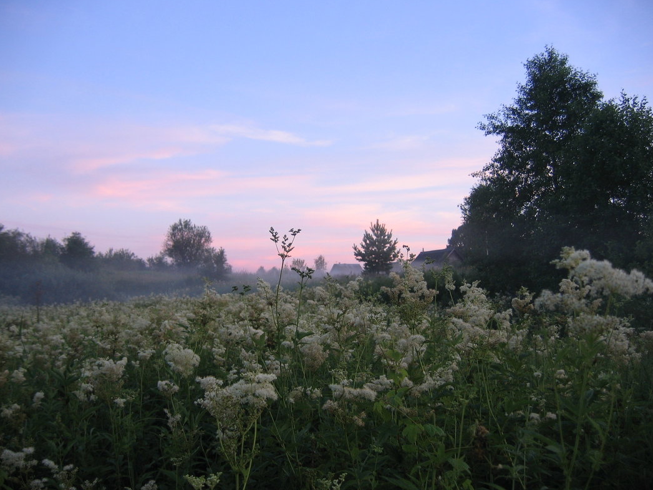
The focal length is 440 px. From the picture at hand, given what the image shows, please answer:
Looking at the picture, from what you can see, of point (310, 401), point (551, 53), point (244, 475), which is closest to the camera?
point (244, 475)

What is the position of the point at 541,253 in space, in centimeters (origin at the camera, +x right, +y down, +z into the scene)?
(1058, 41, 2149)

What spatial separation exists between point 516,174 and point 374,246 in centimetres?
2481

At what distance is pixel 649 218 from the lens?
16642 mm

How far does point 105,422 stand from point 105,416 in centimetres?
10

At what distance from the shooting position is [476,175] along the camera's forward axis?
89.5 feet

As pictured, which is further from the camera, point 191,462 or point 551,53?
point 551,53

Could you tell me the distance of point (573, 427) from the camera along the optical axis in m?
3.08

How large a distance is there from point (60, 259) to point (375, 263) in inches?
1179

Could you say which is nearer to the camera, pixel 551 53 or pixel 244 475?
pixel 244 475

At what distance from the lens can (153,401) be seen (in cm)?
462

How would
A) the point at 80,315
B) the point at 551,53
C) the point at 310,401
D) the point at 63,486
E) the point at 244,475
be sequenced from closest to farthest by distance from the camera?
the point at 244,475, the point at 63,486, the point at 310,401, the point at 80,315, the point at 551,53

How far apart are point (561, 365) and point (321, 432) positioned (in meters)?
2.55

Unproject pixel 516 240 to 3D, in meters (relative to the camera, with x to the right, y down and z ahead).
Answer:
(10.38, -0.23, 23.78)

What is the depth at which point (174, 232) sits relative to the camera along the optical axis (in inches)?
2302

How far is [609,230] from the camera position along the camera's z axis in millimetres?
20310

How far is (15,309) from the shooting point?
43.3 ft

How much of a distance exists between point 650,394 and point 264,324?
3699mm

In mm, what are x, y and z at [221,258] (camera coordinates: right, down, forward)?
(-12700, 1596, 52719)

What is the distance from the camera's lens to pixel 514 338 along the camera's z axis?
3.71 m

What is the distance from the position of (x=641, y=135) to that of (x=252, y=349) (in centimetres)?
2202

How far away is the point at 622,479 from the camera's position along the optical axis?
2804 mm

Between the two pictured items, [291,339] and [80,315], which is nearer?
[291,339]
